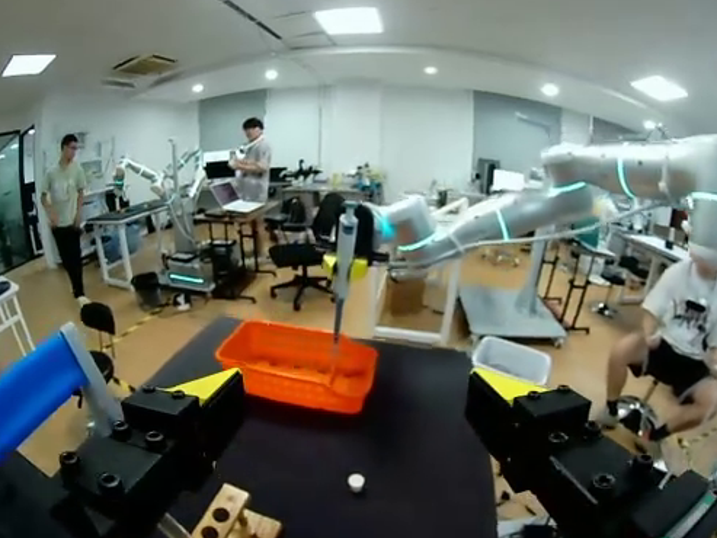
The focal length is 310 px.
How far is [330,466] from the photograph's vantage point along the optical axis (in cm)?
41.4

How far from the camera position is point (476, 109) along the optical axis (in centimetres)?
447.1

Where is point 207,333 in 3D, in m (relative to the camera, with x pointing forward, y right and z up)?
(0.726, -0.393, -0.171)

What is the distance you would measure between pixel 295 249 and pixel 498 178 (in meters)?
3.672

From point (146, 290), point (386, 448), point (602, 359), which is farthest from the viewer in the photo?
point (146, 290)

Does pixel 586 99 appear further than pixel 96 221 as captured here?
Yes

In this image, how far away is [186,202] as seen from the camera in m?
2.631

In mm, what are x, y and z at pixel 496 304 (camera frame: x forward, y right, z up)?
(2412, 1163, -306)

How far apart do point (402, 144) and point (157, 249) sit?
4.138 metres

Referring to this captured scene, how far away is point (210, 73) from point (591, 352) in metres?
5.283

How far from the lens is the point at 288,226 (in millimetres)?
3274

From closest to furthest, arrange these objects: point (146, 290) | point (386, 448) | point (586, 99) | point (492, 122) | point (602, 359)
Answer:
point (386, 448), point (602, 359), point (146, 290), point (586, 99), point (492, 122)

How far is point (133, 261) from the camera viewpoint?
127.50 inches

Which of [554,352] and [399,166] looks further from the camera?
[399,166]

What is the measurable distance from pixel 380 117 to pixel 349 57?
4.751ft

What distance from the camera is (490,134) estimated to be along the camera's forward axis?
4585mm

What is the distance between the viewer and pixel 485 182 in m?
4.698

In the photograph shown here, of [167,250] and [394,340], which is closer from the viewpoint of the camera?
[394,340]

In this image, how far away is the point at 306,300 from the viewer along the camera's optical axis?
2.612m

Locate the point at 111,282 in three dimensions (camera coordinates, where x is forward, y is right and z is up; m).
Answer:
(2.547, -2.661, -0.172)

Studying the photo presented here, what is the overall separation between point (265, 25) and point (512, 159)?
14.302ft

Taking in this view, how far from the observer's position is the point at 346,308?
2.482 meters

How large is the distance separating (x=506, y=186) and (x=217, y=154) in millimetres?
5419
